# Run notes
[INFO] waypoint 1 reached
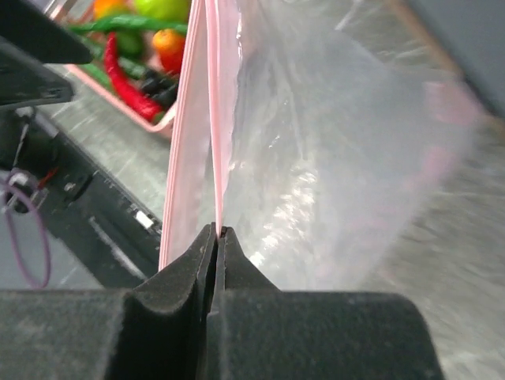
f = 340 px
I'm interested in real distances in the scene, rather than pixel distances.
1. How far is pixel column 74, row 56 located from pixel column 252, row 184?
258 mm
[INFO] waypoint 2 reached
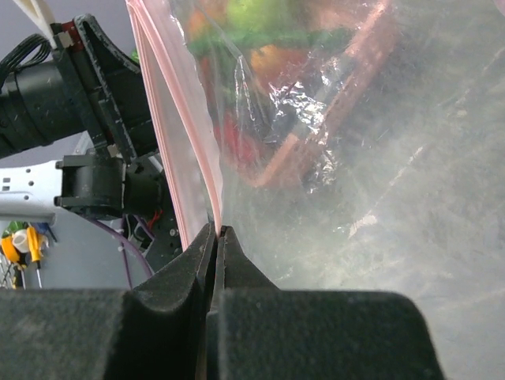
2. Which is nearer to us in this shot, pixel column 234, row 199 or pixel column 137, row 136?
pixel column 137, row 136
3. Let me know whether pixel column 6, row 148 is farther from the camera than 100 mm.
yes
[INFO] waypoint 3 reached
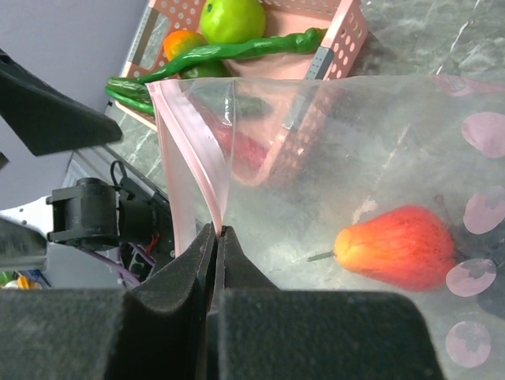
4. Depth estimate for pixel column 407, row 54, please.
348 mm
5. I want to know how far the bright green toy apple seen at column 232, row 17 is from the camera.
390 mm
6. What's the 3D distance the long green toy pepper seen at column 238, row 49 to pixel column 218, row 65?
44 mm
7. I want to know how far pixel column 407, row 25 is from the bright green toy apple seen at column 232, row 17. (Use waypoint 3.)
185 mm
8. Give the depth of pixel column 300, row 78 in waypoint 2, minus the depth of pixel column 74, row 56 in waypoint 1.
134 mm
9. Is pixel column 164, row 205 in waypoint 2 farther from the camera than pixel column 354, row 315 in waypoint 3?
yes
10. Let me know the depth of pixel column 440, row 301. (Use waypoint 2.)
304 mm
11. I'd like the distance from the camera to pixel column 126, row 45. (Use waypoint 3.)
669 mm
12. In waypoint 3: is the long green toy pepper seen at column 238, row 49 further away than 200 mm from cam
yes
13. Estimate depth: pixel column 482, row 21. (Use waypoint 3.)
315 mm
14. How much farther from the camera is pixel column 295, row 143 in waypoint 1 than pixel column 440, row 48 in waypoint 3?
122 mm
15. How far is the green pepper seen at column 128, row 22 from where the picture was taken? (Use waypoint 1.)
476 mm
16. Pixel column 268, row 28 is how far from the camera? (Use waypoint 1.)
495 mm
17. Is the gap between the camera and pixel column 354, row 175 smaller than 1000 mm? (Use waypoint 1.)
yes
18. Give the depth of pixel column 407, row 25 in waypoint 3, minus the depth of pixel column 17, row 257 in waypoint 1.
-172 mm
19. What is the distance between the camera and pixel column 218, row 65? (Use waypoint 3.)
434 mm
